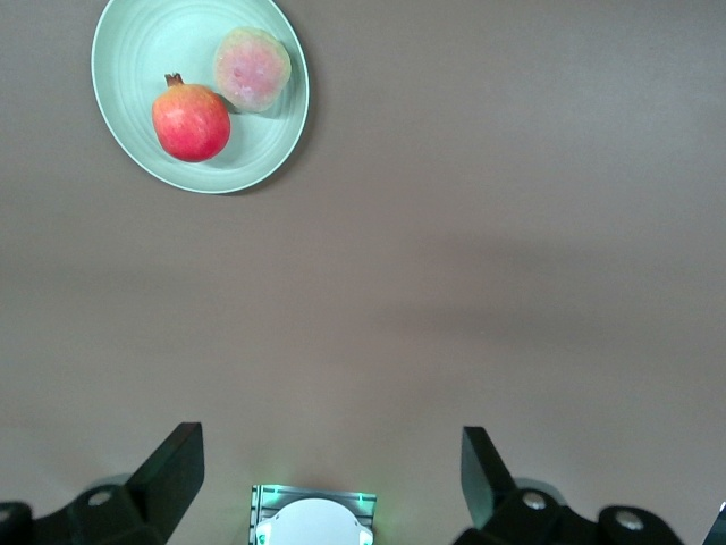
Prompt: Find the depth of the green plate located at [135, 57]. Reply in plain English.
Response: It's roughly 0.466 m from the lens.

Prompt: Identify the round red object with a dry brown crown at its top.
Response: It is a pomegranate.

Prompt: In this picture, how far from the camera is the surface at [103, 296]? Reply in plain English.
Response: 0.564 m or so.

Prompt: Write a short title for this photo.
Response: Two Fruits Near a Gripper

Prompt: What's the 3D distance the surface at [103, 296] to the green plate located at [135, 57]? Reply in plain English.
Response: Just about 0.294 m.

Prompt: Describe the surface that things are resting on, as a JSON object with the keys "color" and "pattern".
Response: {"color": "greyish brown", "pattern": "plain"}

Prompt: Out of the surface at [425, 114] and the surface at [512, 430], which one is the farther away? Reply in plain English.
Response: The surface at [512, 430] is farther.

